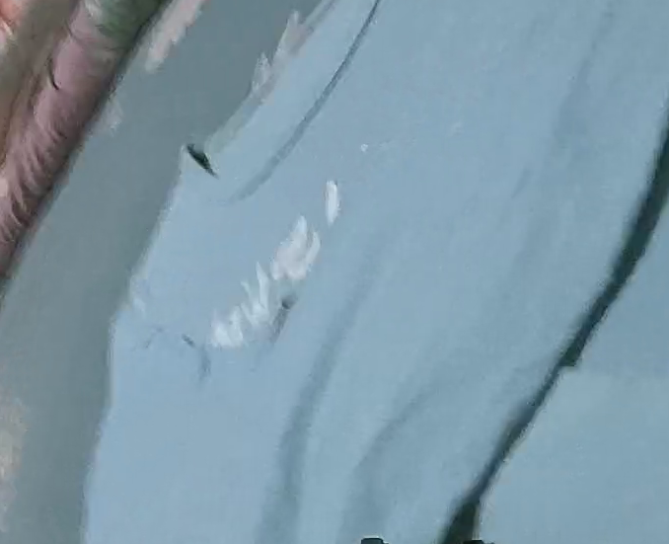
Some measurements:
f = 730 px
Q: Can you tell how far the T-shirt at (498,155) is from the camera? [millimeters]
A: 202
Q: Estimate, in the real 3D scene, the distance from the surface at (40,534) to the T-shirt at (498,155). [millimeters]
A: 447
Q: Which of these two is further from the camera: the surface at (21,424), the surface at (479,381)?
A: surface at (21,424)
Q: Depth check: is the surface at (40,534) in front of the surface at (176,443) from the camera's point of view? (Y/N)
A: N
